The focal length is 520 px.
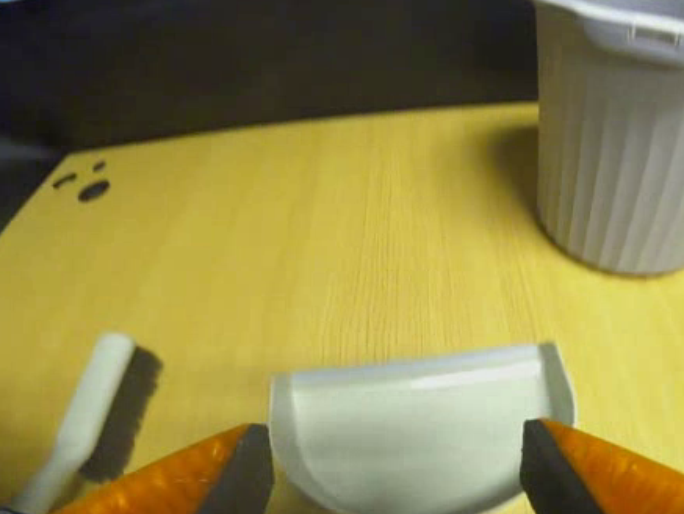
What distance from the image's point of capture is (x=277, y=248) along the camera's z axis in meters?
0.56

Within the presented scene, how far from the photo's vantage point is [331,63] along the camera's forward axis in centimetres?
61.3

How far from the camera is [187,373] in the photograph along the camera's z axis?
448 millimetres

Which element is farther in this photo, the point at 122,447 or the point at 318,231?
the point at 318,231

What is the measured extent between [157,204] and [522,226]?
473 mm

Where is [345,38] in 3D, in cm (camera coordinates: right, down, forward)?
(-0.1, -31.2, 58.0)

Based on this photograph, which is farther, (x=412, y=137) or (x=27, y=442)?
(x=412, y=137)

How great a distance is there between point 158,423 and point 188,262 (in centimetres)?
22.2

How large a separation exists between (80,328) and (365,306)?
320 millimetres

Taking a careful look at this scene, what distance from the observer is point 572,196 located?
15.98 inches

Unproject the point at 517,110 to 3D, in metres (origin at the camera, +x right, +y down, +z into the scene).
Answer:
(0.267, -0.253, 0.702)

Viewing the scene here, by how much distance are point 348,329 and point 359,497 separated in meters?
0.18

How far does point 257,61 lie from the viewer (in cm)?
61.2

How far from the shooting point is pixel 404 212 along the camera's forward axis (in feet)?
1.87

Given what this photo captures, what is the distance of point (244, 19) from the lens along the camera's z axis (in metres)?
0.56

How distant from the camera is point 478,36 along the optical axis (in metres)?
0.57
